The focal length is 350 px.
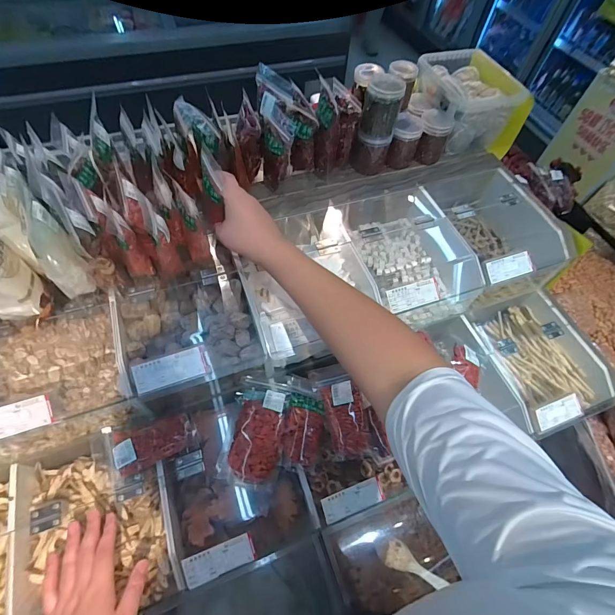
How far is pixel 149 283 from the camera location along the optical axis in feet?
1.812

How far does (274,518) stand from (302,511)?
4.9 centimetres

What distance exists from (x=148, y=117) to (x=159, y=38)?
6.141ft

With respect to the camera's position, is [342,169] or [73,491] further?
[342,169]

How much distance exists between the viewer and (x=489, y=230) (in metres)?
0.770

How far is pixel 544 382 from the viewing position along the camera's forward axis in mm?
693

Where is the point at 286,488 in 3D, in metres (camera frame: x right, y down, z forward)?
(-0.032, 0.280, 0.549)

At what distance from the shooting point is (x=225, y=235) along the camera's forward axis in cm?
51.1

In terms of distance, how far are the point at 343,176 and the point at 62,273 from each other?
0.497 metres

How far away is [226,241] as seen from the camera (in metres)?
0.512

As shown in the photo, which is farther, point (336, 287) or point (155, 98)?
point (155, 98)

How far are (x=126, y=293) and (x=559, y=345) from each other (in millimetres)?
805

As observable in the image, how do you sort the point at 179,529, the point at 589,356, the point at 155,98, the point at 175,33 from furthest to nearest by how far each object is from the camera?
1. the point at 175,33
2. the point at 589,356
3. the point at 155,98
4. the point at 179,529

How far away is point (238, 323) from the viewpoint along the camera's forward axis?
549 millimetres

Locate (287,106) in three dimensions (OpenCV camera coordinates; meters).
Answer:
(-0.032, -0.321, 0.568)

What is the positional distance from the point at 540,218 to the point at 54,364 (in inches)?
35.17

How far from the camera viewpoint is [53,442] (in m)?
0.522

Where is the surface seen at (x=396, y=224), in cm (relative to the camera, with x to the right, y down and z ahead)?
(18.6, -17.5, 74.4)

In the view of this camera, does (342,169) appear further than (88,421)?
Yes

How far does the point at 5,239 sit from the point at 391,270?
2.008 ft

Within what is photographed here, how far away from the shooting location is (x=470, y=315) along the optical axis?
742mm

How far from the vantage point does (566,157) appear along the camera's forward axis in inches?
83.60

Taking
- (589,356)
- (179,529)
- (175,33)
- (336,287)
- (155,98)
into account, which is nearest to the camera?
(336,287)
